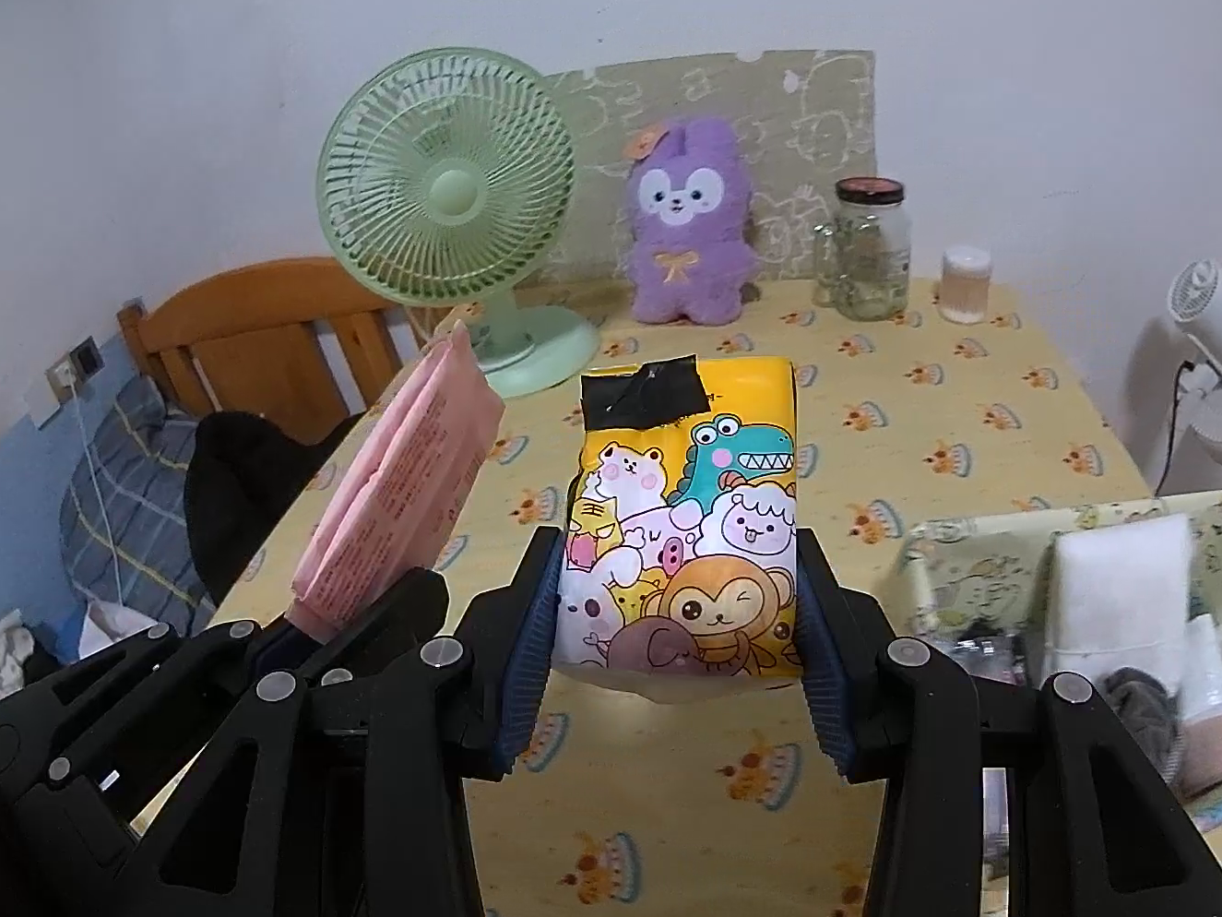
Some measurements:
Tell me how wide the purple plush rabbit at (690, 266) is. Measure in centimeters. Maybe 11.8 cm.
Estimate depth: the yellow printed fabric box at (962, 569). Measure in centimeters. The yellow printed fabric box at (962, 569) sits about 21.9 cm away.
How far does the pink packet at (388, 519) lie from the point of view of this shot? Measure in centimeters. I'd say 12.1 cm.
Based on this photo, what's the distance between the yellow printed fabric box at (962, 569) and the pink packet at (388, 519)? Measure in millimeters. ~223 mm
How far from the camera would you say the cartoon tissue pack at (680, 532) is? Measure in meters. Depth: 0.109 m.
